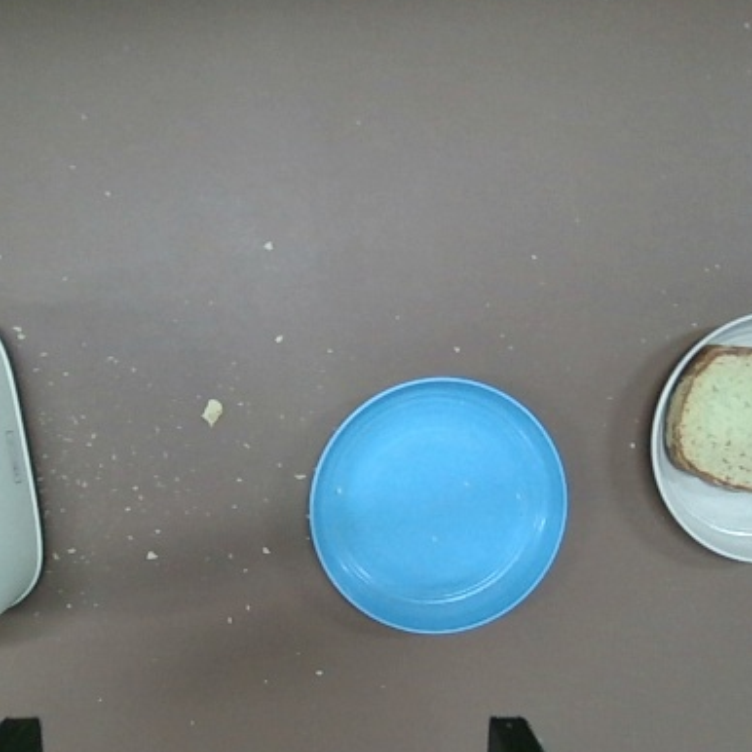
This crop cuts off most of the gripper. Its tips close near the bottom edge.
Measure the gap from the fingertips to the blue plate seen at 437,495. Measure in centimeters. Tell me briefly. roughly 44.6 centimeters
